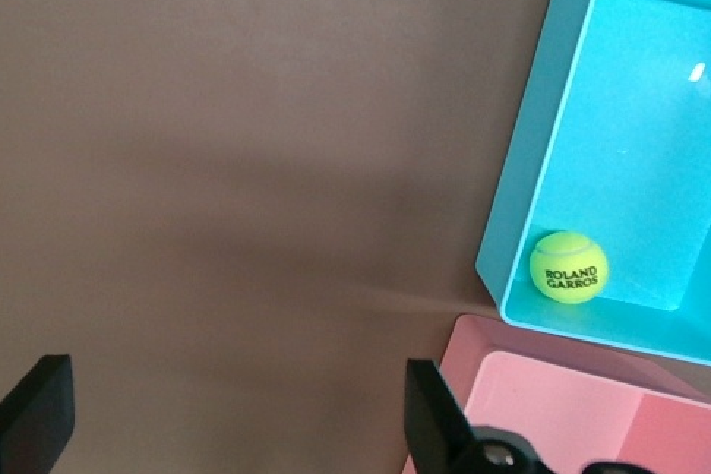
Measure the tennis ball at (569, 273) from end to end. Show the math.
True size ≈ 6.8 cm
Edges: (569, 231), (569, 303)
Size in the image = 303 - 231 = 72 px
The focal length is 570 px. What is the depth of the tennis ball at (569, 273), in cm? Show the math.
Depth = focal length × true size / size in the image = 570 × 6.8 / 72 = 53.8 cm
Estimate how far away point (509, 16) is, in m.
0.537
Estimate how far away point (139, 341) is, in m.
0.600
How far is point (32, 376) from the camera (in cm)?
13.6
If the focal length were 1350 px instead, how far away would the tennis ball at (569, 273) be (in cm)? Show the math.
Depth = focal length × true size / size in the image = 1350 × 6.8 / 72 = 127.5 cm
